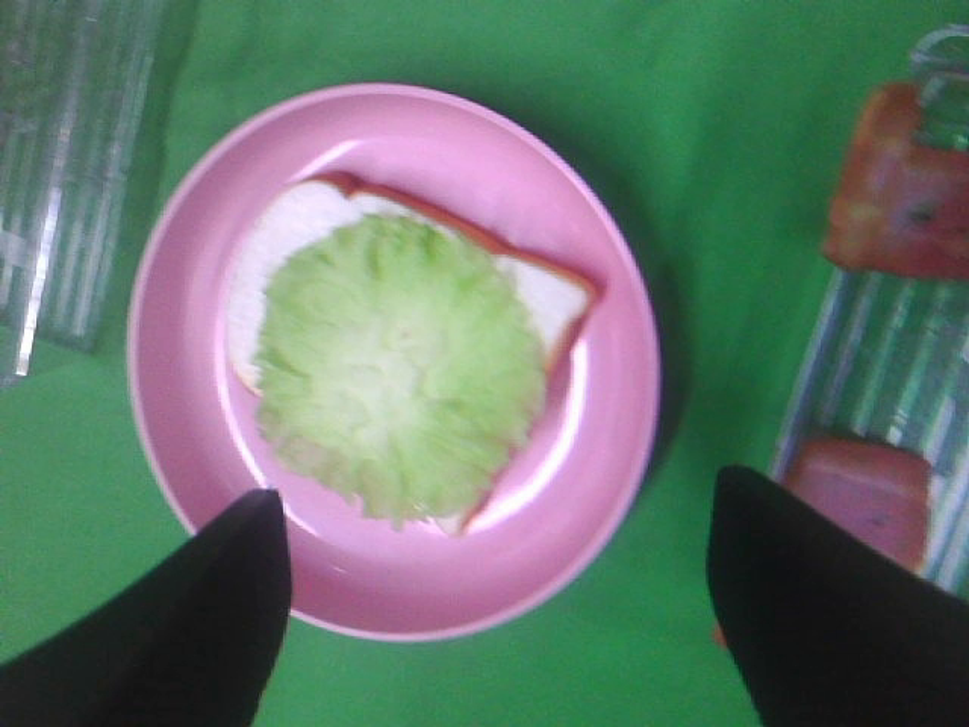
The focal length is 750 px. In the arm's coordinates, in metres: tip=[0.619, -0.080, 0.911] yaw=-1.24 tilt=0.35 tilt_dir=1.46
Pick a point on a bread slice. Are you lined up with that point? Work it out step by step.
Bread slice: at (318, 205)
Going straight down, the gripper lands at: (613, 331)
Gap right in the picture ≈ -0.109 m
Gap up in the picture ≈ 0.043 m
Picture right, in the arm's axes = (cos(yaw), sin(yaw)) = (cos(-1.24), sin(-1.24)) = (0.325, -0.946)
Picture up, in the arm's axes = (-sin(yaw), cos(yaw)) = (0.946, 0.325)
Move = gap right * picture right + gap up * picture up = -0.109 * (0.325, -0.946) + 0.043 * (0.946, 0.325) = (0.005, 0.117) m
Goal = tip + move = (0.619, -0.080) + (0.005, 0.117) = (0.624, 0.037) m
Distance to move = sqrt(0.005^2 + 0.117^2) = 0.117 m
Lined up (within 0.02 m)? 0.117 >= 0.02, so no
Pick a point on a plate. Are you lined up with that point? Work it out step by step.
Plate: at (371, 579)
Going straight down, the gripper lands at: (613, 331)
Gap right in the picture ≈ -0.092 m
Gap up in the picture ≈ -0.107 m
Picture right, in the arm's axes = (cos(yaw), sin(yaw)) = (cos(-1.24), sin(-1.24)) = (0.325, -0.946)
Picture up, in the arm's axes = (-sin(yaw), cos(yaw)) = (0.946, 0.325)
Move = gap right * picture right + gap up * picture up = -0.092 * (0.325, -0.946) + (-0.107) * (0.946, 0.325) = (-0.131, 0.052) m
Goal = tip + move = (0.619, -0.080) + (-0.131, 0.052) = (0.488, -0.028) m
Distance to move = sqrt((-0.131)^2 + 0.052^2) = 0.141 m
Lined up (within 0.02 m)? 0.141 >= 0.02, so no
